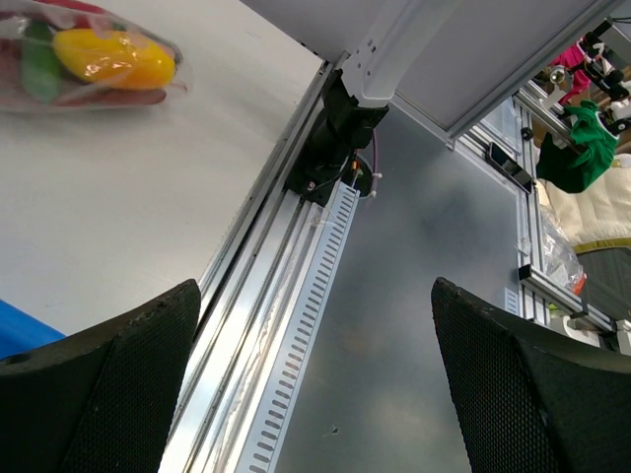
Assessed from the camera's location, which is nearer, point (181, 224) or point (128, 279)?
point (128, 279)

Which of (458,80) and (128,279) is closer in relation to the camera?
(128,279)

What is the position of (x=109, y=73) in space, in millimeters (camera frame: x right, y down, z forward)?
(-229, -182, 419)

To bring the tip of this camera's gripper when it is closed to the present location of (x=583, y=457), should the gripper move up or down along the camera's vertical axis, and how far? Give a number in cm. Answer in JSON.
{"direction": "down", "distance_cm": 2.1}

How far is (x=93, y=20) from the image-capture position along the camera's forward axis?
16.33 inches

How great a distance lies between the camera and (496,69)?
0.75 meters

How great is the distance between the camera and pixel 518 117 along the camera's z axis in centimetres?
110.9

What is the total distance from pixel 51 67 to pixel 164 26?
0.786ft

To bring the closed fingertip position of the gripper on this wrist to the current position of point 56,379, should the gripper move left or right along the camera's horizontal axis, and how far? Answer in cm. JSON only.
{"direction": "left", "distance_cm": 4.4}

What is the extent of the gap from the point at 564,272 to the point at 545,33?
66.0 centimetres

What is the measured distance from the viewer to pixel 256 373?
423 mm

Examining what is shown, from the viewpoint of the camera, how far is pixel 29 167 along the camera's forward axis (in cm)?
40.3

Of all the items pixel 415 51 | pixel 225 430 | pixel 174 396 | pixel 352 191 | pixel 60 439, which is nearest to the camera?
pixel 60 439

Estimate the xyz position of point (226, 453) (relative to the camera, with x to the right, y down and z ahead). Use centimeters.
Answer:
(-9.1, 21.0, 37.4)

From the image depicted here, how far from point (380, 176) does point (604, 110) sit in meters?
0.99

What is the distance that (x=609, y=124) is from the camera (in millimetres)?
1188

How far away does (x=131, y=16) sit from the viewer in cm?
56.2

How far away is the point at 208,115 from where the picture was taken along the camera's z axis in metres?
0.55

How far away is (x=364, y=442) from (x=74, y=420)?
0.44 m

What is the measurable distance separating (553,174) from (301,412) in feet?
4.19

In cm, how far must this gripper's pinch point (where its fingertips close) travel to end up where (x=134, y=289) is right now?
31.8

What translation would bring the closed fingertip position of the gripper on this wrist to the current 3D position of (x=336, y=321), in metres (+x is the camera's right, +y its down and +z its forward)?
(0.025, 0.090, 0.354)

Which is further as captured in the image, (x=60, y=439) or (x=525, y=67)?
(x=525, y=67)

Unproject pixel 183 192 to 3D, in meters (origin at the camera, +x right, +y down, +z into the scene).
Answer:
(-0.168, -0.058, 0.479)

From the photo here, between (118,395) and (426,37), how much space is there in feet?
1.49

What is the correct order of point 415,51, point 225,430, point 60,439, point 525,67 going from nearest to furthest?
1. point 60,439
2. point 225,430
3. point 415,51
4. point 525,67

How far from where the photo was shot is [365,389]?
0.48m
